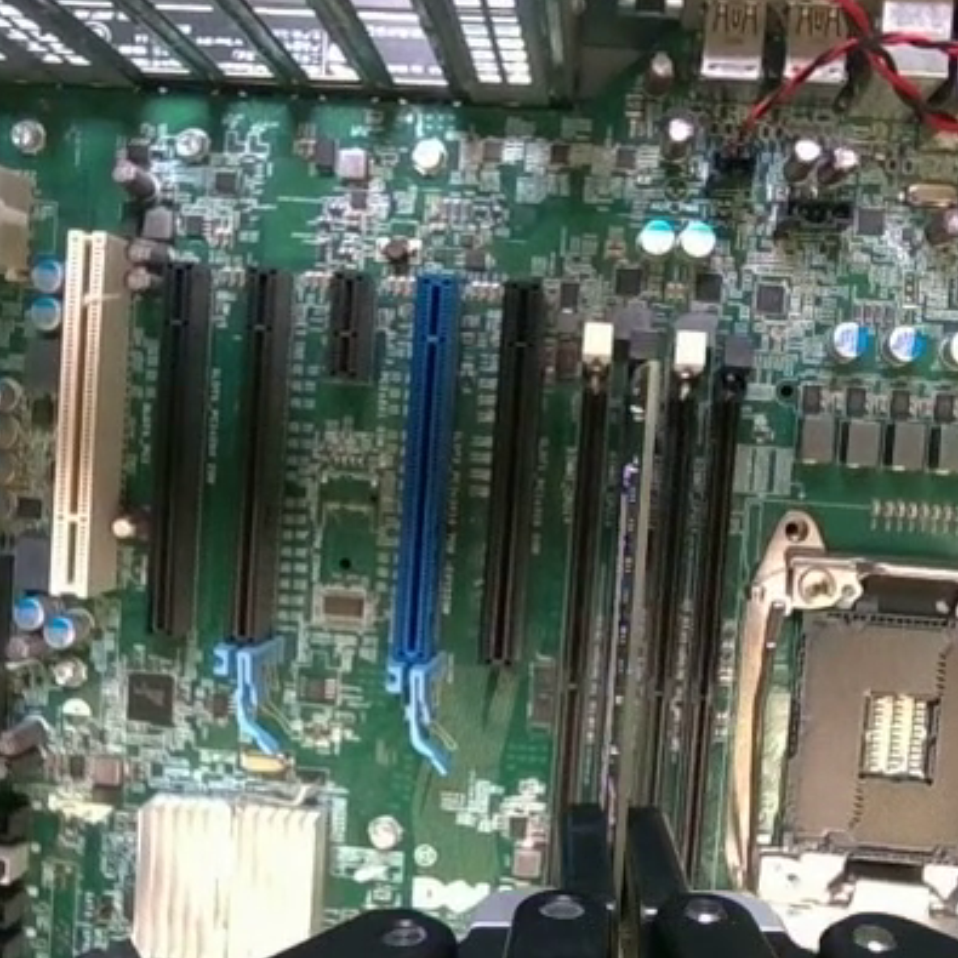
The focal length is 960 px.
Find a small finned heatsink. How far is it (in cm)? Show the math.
Pixel: (236, 876)
Edges: (137, 884), (323, 893)
Apparent size = sqrt((323 - 137)**2 + (893 - 884)**2) = 186 px
True size ~ 4.5 cm
Depth = focal length * true size / apparent size = 960 * 4.5 / 186 = 23.2 cm
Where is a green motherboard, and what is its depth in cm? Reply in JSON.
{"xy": [369, 488], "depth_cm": 23.4}
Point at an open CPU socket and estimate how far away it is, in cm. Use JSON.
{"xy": [903, 719], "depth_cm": 22.6}
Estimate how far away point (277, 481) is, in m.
0.231
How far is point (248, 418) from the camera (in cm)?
22.6
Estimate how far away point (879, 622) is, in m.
0.225
